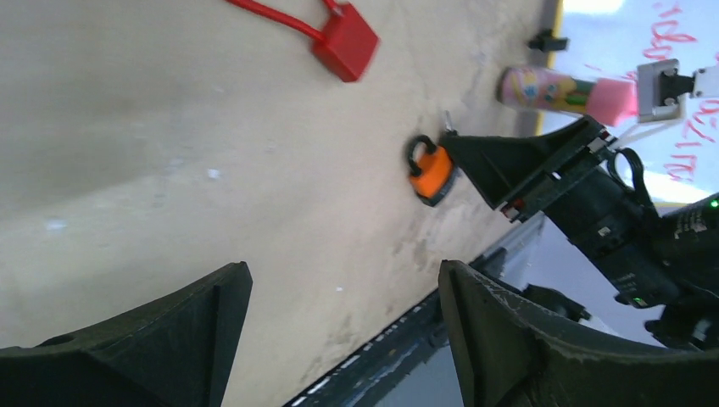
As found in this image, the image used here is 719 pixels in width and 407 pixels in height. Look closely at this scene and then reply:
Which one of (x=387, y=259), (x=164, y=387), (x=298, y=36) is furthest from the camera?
(x=387, y=259)

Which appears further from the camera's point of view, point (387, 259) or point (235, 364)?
point (387, 259)

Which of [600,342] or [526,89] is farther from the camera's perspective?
[526,89]

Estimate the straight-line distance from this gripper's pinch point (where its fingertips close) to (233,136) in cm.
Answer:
10.2

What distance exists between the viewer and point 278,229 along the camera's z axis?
24.5cm

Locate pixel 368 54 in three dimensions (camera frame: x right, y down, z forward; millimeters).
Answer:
(2, -91, 218)

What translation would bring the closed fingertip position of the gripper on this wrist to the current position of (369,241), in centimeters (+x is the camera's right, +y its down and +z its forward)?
(1.2, 0.6, 18.1)

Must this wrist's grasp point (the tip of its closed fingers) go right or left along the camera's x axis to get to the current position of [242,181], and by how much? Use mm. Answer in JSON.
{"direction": "left", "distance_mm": 63}

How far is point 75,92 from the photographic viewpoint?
5.58 inches

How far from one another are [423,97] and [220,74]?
18.1 cm

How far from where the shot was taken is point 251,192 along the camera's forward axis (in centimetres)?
21.8

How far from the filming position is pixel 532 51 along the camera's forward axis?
1.416 feet

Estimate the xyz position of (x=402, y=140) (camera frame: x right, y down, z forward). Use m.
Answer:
(0.032, -0.057, 0.311)

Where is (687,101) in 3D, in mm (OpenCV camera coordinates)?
(222, -73, 248)

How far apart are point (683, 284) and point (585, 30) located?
29.5cm

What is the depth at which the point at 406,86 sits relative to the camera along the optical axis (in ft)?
0.947

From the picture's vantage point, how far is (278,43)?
0.645 ft

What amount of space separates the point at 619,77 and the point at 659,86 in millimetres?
201

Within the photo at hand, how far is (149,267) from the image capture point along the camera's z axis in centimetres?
18.9

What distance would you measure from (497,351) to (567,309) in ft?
1.443

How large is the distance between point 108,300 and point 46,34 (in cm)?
12.0

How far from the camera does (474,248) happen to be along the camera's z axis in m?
0.534

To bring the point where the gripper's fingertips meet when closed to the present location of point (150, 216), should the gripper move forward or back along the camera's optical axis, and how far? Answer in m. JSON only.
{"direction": "forward", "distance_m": 0.032}

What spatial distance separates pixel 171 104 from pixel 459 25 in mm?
249

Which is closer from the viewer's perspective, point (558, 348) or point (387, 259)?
point (558, 348)

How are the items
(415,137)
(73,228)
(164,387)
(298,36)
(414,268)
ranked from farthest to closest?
(414,268), (415,137), (298,36), (73,228), (164,387)

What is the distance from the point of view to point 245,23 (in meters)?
0.180
